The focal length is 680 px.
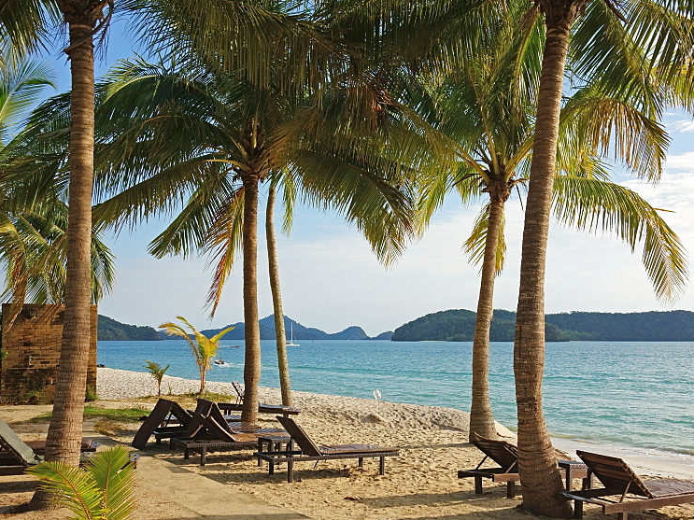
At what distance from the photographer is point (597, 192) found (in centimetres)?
1124

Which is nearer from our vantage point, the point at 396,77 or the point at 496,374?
the point at 396,77

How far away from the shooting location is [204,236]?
13.7 metres

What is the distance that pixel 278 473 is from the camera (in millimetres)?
8459

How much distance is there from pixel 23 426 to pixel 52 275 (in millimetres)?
6229

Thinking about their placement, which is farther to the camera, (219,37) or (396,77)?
(396,77)

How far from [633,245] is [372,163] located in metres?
4.32

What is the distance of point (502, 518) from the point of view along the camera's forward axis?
6376mm

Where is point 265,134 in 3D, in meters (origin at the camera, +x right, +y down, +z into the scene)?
(-1.29, -1.99, 10.99)

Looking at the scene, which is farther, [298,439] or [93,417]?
[93,417]

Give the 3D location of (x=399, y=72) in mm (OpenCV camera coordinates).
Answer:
(673, -2403, 8800)

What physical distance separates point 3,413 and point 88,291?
804 cm

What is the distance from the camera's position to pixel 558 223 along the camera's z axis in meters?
11.6

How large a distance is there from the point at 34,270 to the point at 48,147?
6.90 ft

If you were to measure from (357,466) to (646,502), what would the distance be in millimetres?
3883

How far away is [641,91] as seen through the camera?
27.9 feet

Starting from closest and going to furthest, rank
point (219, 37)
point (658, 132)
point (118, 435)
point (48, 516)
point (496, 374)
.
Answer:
point (48, 516) < point (219, 37) < point (658, 132) < point (118, 435) < point (496, 374)

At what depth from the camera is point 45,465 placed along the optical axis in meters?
4.03

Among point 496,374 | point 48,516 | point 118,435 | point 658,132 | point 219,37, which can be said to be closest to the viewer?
point 48,516

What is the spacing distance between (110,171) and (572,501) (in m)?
7.56

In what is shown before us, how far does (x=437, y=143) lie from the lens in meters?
9.57

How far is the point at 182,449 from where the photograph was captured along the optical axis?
395 inches

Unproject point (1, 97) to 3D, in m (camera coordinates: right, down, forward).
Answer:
(-8.23, -3.87, 16.62)
